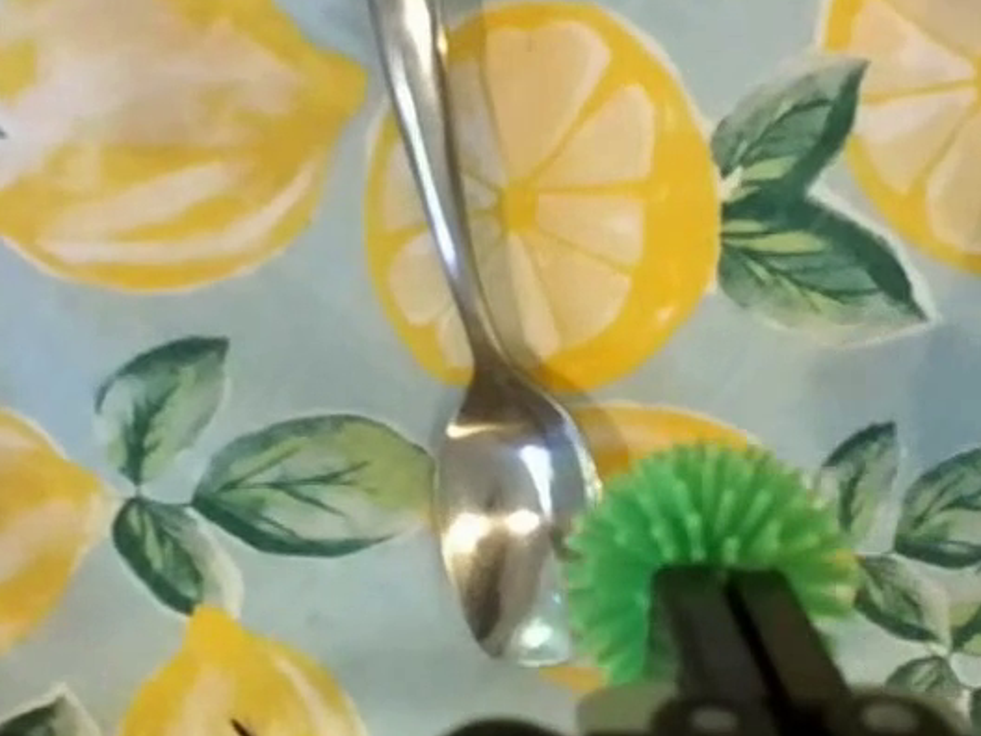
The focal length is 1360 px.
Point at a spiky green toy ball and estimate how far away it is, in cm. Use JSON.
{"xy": [706, 506], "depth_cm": 17.3}
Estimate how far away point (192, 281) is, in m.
0.289
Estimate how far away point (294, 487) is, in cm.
30.4
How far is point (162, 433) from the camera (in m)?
0.301
